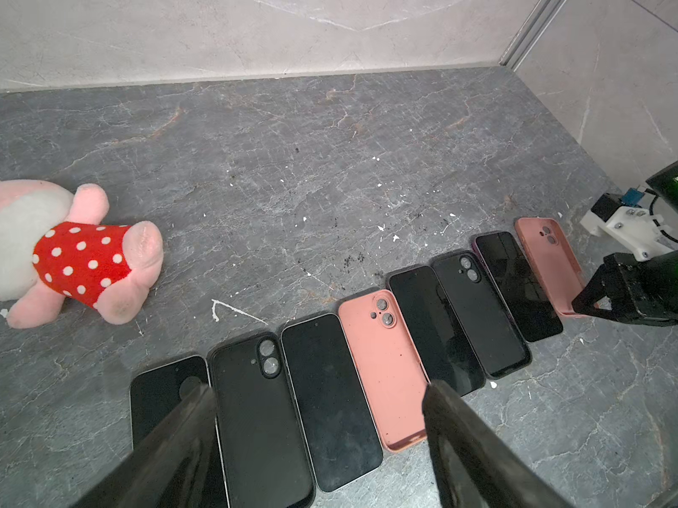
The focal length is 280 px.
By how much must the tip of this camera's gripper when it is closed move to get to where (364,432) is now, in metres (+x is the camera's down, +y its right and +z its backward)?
(0.121, 0.031, -0.199)

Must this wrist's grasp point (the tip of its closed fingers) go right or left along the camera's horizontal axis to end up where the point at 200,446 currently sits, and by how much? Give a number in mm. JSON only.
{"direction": "left", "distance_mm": 36}

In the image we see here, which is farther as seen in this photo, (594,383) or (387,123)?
(387,123)

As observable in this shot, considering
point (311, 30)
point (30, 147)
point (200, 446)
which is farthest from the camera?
point (311, 30)

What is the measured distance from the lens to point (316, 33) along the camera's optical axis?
0.51 metres

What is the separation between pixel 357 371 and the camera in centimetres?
31.9

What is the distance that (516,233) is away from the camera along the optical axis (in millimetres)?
468

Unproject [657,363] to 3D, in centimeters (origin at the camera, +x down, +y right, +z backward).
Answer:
(13.7, 42.4, -41.4)

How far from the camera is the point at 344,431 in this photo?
293 millimetres

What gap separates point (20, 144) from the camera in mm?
350

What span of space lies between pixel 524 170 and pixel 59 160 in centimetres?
73.6

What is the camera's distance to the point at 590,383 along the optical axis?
1.246ft

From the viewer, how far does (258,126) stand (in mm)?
452

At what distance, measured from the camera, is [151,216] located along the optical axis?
13.68 inches

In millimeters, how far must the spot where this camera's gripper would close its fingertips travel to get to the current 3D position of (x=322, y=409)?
224

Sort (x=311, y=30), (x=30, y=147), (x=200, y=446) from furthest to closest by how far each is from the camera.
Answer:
(x=311, y=30)
(x=30, y=147)
(x=200, y=446)

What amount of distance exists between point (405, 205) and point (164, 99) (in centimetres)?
41.9

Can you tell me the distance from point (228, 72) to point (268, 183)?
25.5 centimetres

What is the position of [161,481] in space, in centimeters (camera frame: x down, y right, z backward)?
(4.9, -4.1, -6.5)

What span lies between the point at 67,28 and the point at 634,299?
2.567 feet

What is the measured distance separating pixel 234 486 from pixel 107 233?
25.1cm

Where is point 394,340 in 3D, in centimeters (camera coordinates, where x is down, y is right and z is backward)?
(9.5, 6.5, -34.5)

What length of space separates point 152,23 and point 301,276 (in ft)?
1.43

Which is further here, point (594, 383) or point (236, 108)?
point (236, 108)

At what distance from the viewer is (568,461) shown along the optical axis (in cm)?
33.3

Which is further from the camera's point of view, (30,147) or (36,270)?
(30,147)

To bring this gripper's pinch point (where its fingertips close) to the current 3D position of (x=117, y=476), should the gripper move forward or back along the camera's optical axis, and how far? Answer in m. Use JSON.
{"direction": "back", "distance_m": 0.038}
